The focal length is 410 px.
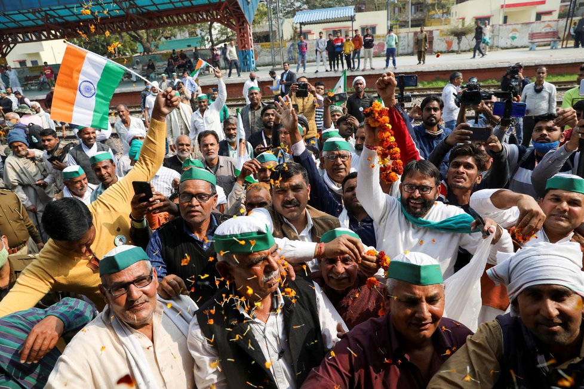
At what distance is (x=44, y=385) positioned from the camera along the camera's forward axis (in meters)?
2.47

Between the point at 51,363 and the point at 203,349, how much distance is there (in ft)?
3.36

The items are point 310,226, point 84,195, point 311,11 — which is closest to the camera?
point 310,226

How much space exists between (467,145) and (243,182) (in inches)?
93.1

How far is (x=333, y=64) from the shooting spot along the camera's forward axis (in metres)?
20.6

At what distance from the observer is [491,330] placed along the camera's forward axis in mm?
2064

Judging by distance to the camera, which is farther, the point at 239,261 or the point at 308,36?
the point at 308,36

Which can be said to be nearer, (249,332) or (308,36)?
(249,332)

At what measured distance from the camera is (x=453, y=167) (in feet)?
12.9

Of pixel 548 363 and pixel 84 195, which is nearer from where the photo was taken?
pixel 548 363

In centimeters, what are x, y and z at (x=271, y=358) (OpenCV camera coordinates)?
(-12, 96, 238)

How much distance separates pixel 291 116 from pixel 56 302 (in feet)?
9.04

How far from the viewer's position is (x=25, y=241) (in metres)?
5.46

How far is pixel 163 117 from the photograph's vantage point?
380 cm

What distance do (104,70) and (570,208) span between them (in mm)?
4375

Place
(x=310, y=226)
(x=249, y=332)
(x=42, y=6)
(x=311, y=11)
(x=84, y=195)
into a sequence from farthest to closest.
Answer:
1. (x=311, y=11)
2. (x=42, y=6)
3. (x=84, y=195)
4. (x=310, y=226)
5. (x=249, y=332)

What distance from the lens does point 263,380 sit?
7.72 ft

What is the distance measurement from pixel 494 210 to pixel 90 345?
2.98m

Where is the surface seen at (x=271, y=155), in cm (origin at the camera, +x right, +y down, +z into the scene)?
(-24, -45, 474)

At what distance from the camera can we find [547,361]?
6.29ft

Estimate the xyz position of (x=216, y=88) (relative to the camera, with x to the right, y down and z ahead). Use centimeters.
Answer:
(-370, -519, 2003)

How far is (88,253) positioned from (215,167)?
3.09 m

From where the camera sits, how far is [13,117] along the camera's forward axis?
11.2m
